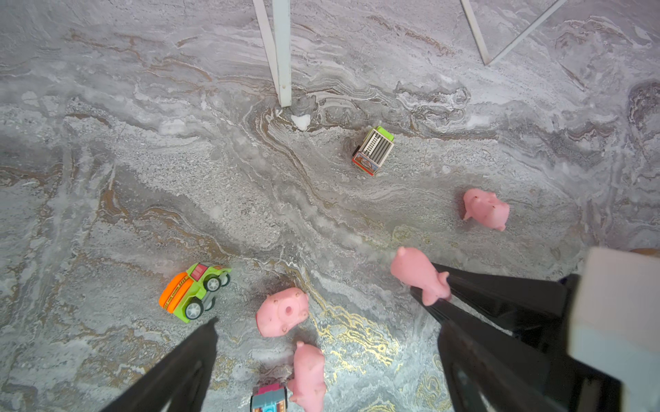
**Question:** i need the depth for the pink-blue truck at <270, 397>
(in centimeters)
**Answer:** 18.3 centimeters

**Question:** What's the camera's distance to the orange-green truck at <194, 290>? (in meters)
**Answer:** 0.188 meters

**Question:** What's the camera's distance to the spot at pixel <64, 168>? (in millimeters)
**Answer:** 210 millimeters

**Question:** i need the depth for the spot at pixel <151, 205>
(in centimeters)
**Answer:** 21.7 centimeters

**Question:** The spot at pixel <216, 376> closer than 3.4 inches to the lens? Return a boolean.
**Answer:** false

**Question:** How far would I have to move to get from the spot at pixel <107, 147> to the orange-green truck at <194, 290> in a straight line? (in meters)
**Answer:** 0.157 meters

